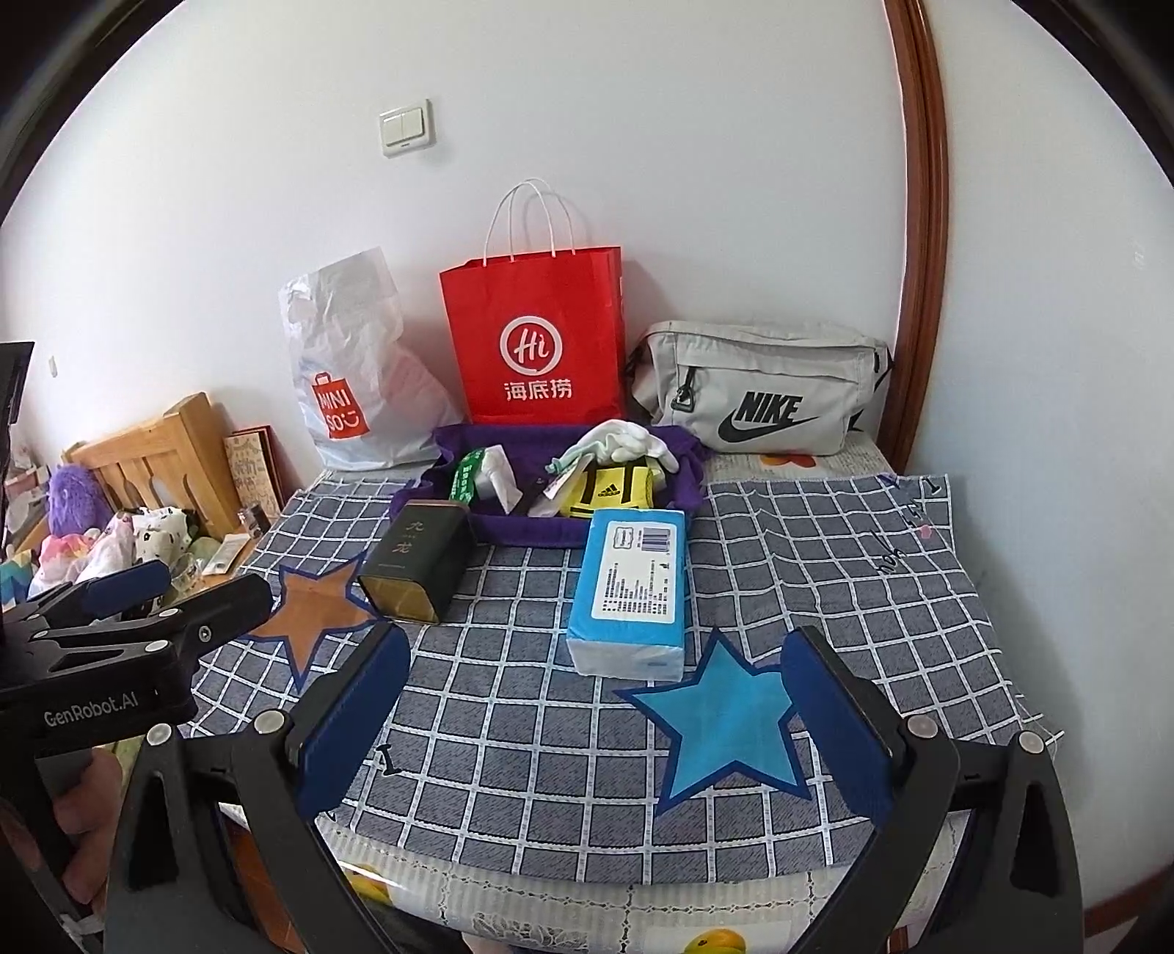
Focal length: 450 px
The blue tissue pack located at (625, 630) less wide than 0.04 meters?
no
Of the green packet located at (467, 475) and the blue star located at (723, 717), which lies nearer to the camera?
the blue star
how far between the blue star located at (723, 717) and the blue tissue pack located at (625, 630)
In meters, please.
about 0.11 meters
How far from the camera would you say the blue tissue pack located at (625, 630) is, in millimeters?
about 328 millimeters
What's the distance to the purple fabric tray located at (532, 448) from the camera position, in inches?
about 25 inches
